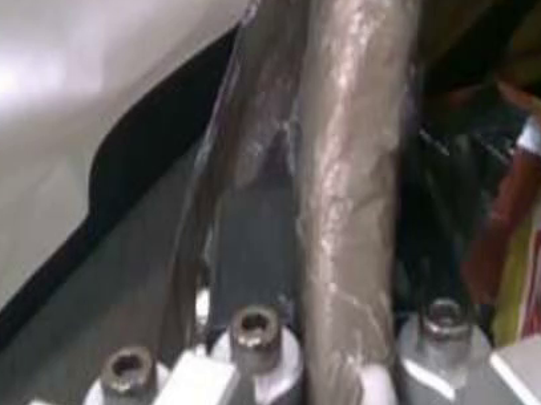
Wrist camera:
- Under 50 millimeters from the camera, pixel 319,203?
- no
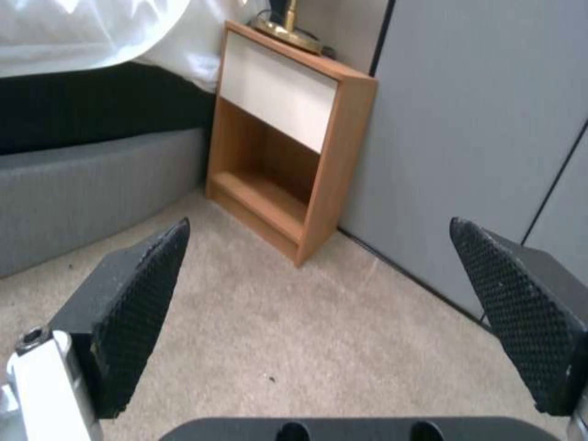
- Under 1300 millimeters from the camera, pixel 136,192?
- yes
